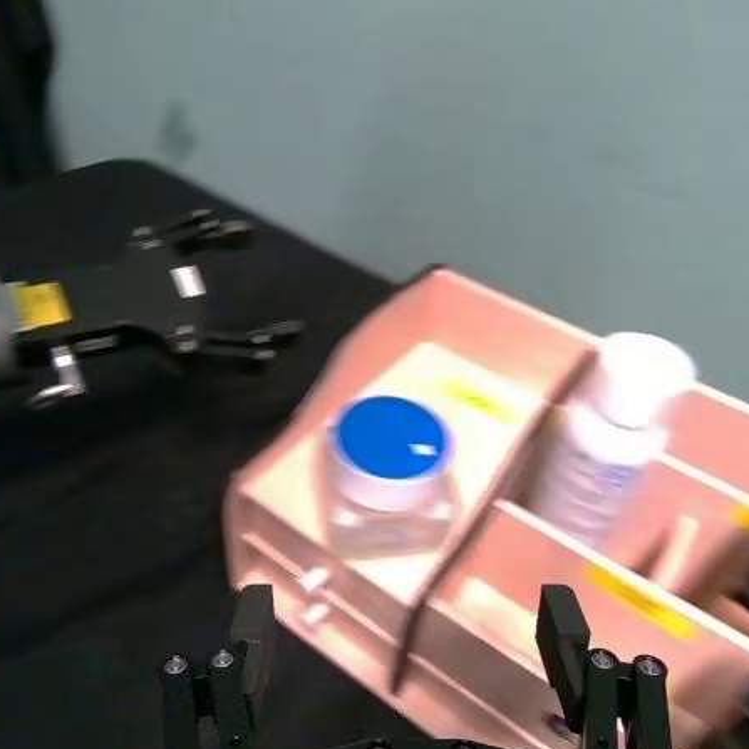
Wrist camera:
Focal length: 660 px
Depth reading at the white cap in centimetres?
=> It's 25.9 centimeters away.
To pick up the white cap, how wide is it across in centimetres?
=> Maybe 3.6 centimeters.
Quick check: how far is the blue lid at column 391, row 456 from the white cap at column 639, row 374 in centimetres?
=> About 10.5 centimeters, straight-line.
Camera distance of the blue lid in centimetres?
=> That's 28.0 centimeters.
